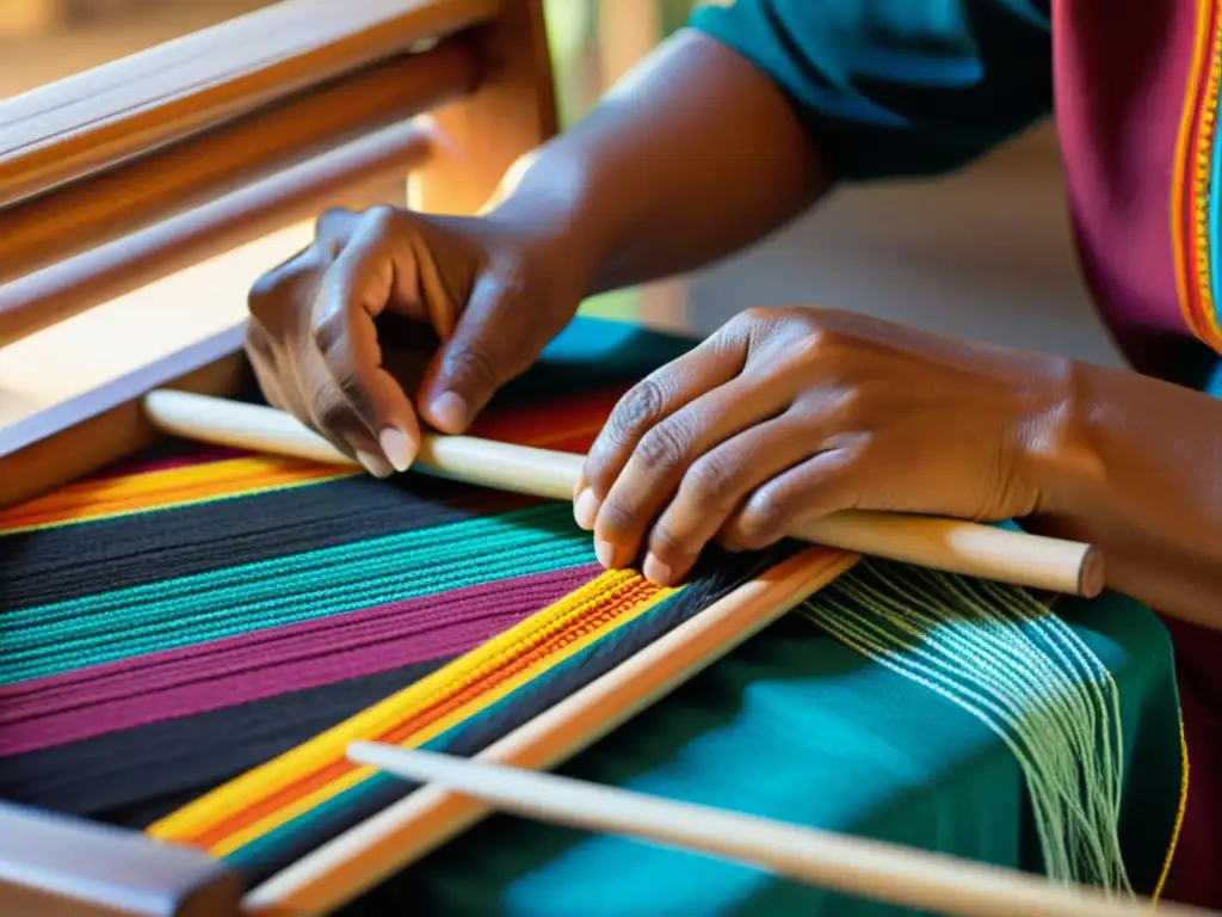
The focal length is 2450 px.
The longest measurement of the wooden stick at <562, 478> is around 30.0 centimetres.
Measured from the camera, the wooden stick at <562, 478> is 76.2 centimetres away.
